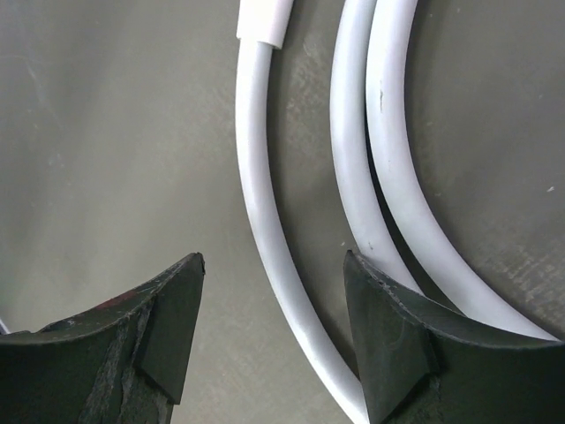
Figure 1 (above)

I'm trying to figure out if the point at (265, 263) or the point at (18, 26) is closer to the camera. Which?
I'd say the point at (265, 263).
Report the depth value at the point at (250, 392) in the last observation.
Roughly 197 mm.
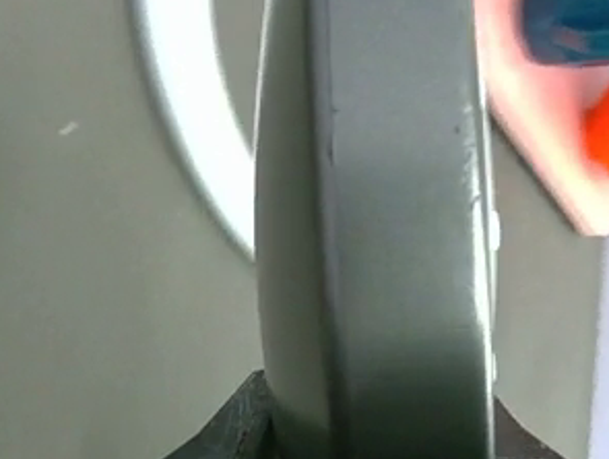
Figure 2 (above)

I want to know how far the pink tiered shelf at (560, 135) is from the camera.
That's 679 mm.
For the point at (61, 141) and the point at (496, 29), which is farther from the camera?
The point at (496, 29) is the farther one.
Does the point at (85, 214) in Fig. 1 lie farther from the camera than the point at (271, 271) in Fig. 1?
yes
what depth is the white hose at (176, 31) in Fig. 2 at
327 mm or so.
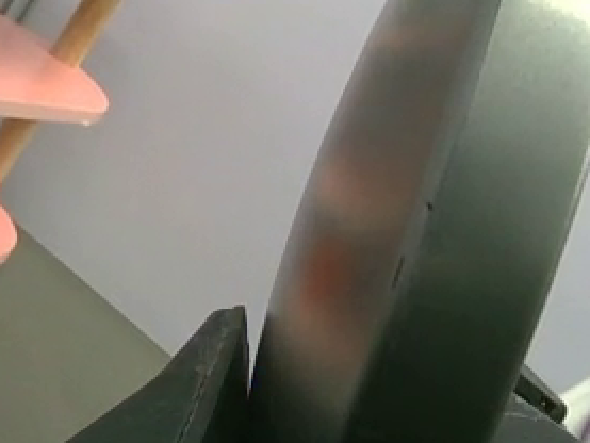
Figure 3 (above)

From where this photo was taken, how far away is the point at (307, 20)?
879 mm.
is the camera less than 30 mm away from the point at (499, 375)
no
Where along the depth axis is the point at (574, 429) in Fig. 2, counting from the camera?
Maybe 778 mm.
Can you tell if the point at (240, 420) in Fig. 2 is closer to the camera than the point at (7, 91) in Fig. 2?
yes
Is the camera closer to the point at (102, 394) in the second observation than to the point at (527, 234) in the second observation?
yes
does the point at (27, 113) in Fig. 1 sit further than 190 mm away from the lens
yes
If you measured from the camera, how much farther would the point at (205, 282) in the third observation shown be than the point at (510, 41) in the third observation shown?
859 mm behind.
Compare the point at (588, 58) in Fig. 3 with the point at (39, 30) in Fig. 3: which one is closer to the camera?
The point at (588, 58) in Fig. 3.
